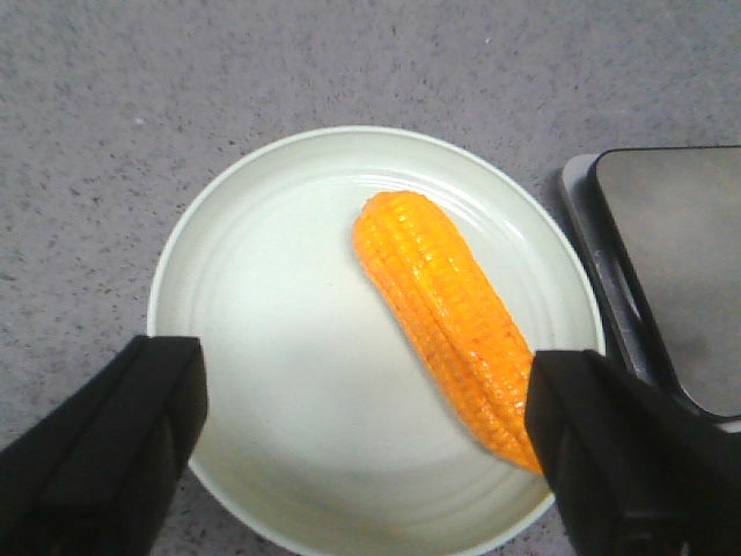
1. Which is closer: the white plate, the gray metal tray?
white plate
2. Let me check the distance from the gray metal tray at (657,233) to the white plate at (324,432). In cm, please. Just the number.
19.4
